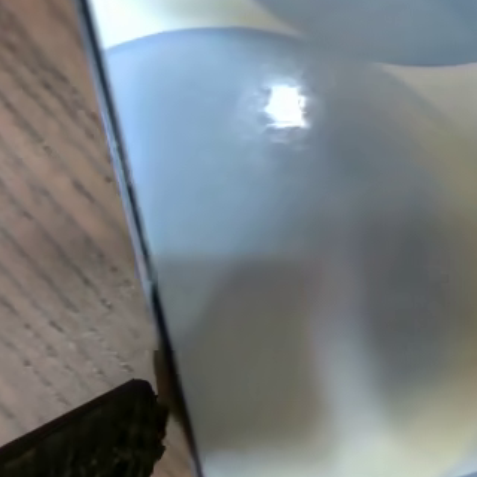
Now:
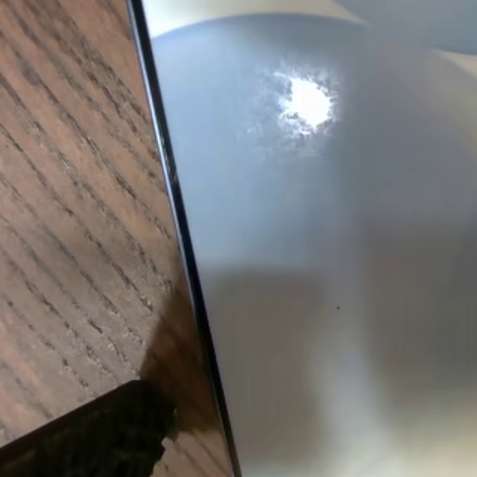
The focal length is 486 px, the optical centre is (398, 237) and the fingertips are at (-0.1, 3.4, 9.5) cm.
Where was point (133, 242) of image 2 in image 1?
[92, 244]
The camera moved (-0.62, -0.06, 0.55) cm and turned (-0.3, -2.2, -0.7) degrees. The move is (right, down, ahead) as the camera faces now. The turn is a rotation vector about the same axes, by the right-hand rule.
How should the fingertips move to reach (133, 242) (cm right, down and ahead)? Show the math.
Match in image 1: (92, 244)
Lens distortion: small
Without the rotation = (92, 244) rotated by (0.3, 2.2, 0.7) degrees = (117, 238)
Shift in x = 117 - 133 = -16 px
Pixels from centre = 117 - 398 = -281 px
Depth = (focal length · move right - pixels from centre · move ahead) / shift = (486 · (-0.62) - (-281) · 0.55) / (-16) = (-301.32 - (-154.55)) / (-16) = -146.77 / (-16) = 9.2 cm
Right of the camera = (x - centre x) · depth / focal length = (133 - 398) · 9.2 / 486 = -5.0 cm
Down from the camera = (y - centre y) · depth / focal length = (242 - 237) · 9.2 / 486 = 0.1 cm
Offset = (right, down, depth) - fingertips = (-5.0, 0.1, 9.2) - (-0.1, 3.4, 9.5) = (-4.9, -3.3, -0.3) cm
Would the fingertips close on that exact spot? no
